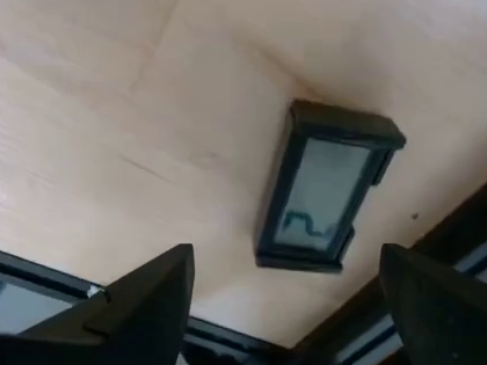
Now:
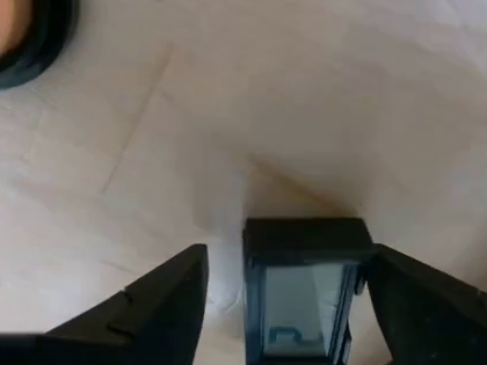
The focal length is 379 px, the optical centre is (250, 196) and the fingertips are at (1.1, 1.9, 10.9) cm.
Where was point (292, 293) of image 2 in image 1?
[319, 178]
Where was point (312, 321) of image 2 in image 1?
[326, 211]
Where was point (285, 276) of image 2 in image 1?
[320, 156]
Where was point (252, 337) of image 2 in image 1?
[269, 221]
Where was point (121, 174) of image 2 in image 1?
[150, 71]
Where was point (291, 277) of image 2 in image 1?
[324, 158]
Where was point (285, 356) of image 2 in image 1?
[294, 244]
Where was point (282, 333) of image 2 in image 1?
[296, 218]
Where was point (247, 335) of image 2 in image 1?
[265, 218]
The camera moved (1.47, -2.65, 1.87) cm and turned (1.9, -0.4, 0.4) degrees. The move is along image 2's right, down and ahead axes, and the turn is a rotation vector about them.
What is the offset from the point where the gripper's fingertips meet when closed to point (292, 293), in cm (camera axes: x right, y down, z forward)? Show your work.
Same point in image 1: (319, 178)
Lens distortion: small
Without the rotation = (319, 178) rotated by (-1.9, 0.4, -0.4) degrees = (322, 190)
Parallax in y = 190 - 293 = -103 px
Pixels from centre = 190 - 196 = -6 px
Depth = (focal length × move down - pixels from centre × move ahead) / parallax = (379 × (-2.65) - (-6) × 1.87) / (-103) = (-1004.35 - (-11.22)) / (-103) = -993.13 / (-103) = 9.6 cm
Right of the camera = (x - centre x) × depth / focal length = (292 - 250) × 9.6 / 379 = 1.1 cm
Down from the camera = (y - centre y) × depth / focal length = (293 - 196) × 9.6 / 379 = 2.5 cm
From the fingertips = (right, down, depth) - fingertips = (1.1, 2.5, 9.6) - (1.1, 1.9, 10.9) = (0.0, 0.6, -1.3) cm
Would closing now pinch that exact spot? yes
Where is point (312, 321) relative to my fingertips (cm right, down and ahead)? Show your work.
Same point in image 1: (326, 211)
Lens distortion: small
Without the rotation = (326, 211) rotated by (-1.9, 0.4, -0.4) degrees = (329, 223)
Parallax in y = 223 - 321 = -98 px
Pixels from centre = 223 - 196 = 27 px
Depth = (focal length × move down - pixels from centre × move ahead) / parallax = (379 × (-2.65) - 27 × 1.87) / (-98) = (-1004.35 - 50.49) / (-98) = -1054.84 / (-98) = 10.8 cm
Right of the camera = (x - centre x) × depth / focal length = (312 - 250) × 10.8 / 379 = 1.8 cm
Down from the camera = (y - centre y) × depth / focal length = (321 - 196) × 10.8 / 379 = 3.6 cm
From the fingertips = (right, down, depth) - fingertips = (1.8, 3.6, 10.8) - (1.1, 1.9, 10.9) = (0.7, 1.7, -0.1) cm
Would closing now pinch that exact spot? maybe
